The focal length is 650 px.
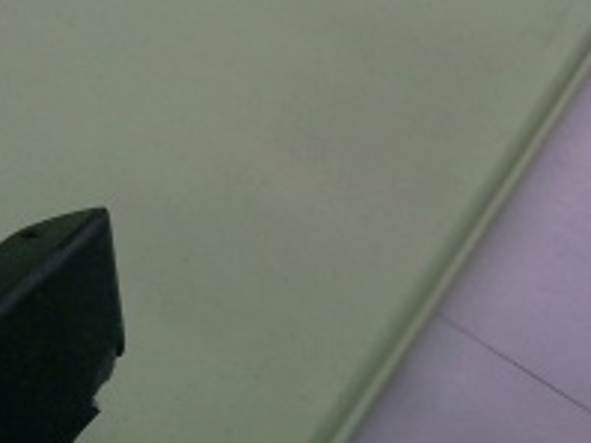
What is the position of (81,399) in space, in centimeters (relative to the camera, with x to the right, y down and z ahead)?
(-2.6, 2.2, 8.6)

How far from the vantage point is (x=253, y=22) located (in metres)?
0.216

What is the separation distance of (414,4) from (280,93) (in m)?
0.054

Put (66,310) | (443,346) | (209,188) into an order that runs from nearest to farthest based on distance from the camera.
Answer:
(66,310) → (443,346) → (209,188)

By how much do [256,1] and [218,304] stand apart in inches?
4.13

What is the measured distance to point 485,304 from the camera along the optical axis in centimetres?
17.2

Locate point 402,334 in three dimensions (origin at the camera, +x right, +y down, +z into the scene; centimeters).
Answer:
(2.8, 2.9, 16.6)

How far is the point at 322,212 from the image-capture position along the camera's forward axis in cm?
18.8

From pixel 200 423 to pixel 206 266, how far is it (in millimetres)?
42

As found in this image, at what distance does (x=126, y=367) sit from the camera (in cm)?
17.8

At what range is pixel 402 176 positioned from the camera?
188 mm

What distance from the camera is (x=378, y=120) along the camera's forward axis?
7.71 inches

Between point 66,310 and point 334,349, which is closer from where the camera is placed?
point 66,310

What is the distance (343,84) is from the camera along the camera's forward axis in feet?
0.664

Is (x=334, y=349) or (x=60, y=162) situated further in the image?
(x=60, y=162)

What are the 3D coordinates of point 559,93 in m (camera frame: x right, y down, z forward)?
(0.081, -0.039, 0.189)

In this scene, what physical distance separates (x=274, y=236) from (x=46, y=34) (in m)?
0.111

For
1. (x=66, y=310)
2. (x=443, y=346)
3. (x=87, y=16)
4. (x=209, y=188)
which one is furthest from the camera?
(x=87, y=16)

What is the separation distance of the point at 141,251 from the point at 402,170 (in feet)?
0.258

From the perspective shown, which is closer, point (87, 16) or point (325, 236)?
point (325, 236)

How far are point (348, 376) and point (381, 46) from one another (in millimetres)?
104

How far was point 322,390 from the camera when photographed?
16.9 cm

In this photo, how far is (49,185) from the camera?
203 millimetres
